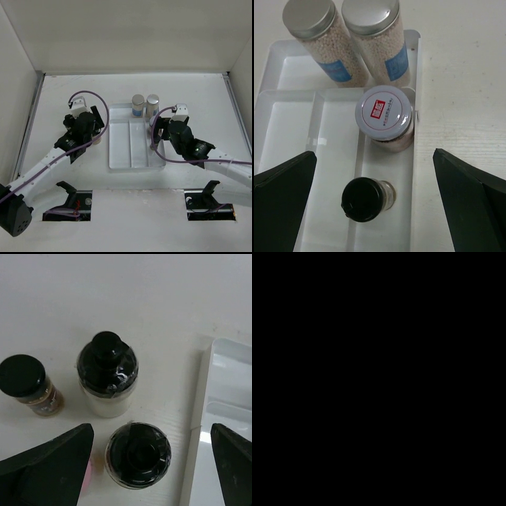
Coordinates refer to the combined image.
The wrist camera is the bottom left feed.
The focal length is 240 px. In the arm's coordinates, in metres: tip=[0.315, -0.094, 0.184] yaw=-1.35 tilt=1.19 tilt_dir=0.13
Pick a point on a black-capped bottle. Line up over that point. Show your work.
Black-capped bottle: pixel (137, 454)
Where the gripper would land: (141, 438)
Gap right in the image ≈ -0.002 m
Gap up in the image ≈ -0.013 m
Image right, in the arm's axes = (cos(yaw), sin(yaw)) = (cos(-1.35), sin(-1.35)) = (0.219, -0.976)
Image up, in the arm's axes = (-sin(yaw), cos(yaw)) = (0.976, 0.219)
Move = gap right × image right + gap up × image up = -0.002 × (0.219, -0.976) + (-0.013) × (0.976, 0.219) = (-0.013, -0.001) m
Goal = tip + move = (0.315, -0.094) + (-0.013, -0.001) = (0.302, -0.095) m
Length of the move = √((-0.013)² + (-0.001)²) = 0.013 m
Already lined up (within 0.02 m)? 0.013 < 0.02, so yes
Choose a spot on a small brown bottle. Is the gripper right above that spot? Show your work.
Small brown bottle: pixel (27, 382)
Where the gripper would land: (141, 438)
Gap right in the image ≈ -0.098 m
Gap up in the image ≈ 0.051 m
Image right, in the arm's axes = (cos(yaw), sin(yaw)) = (cos(-1.35), sin(-1.35)) = (0.219, -0.976)
Image up, in the arm's axes = (-sin(yaw), cos(yaw)) = (0.976, 0.219)
Move = gap right × image right + gap up × image up = -0.098 × (0.219, -0.976) + 0.051 × (0.976, 0.219) = (0.028, 0.107) m
Goal = tip + move = (0.315, -0.094) + (0.028, 0.107) = (0.343, 0.013) m
Length of the move = √(0.028² + 0.107²) = 0.111 m
Lined up (within 0.02 m)? 0.111 ≥ 0.02, so no
